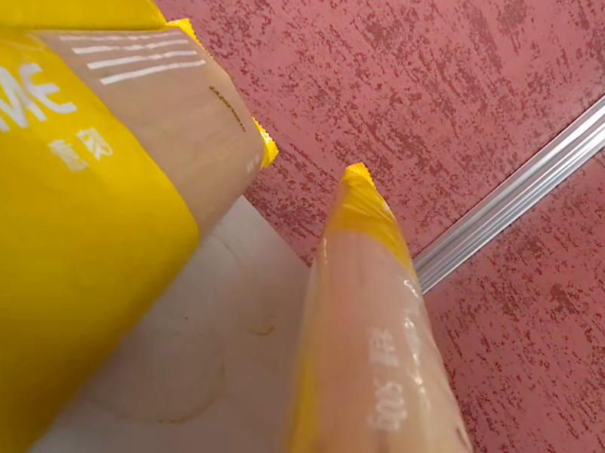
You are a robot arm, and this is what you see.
Is pixel 502,138 or pixel 91,311 the nearer one? Pixel 91,311.
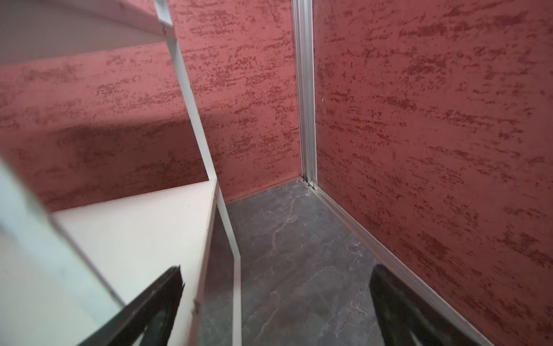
Is pixel 475,177 or pixel 208,316 the nearer one? Pixel 475,177.
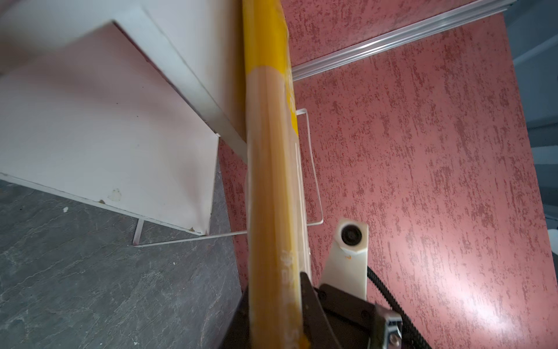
Is pixel 86,231 or pixel 90,174 the nearer one? Pixel 90,174.
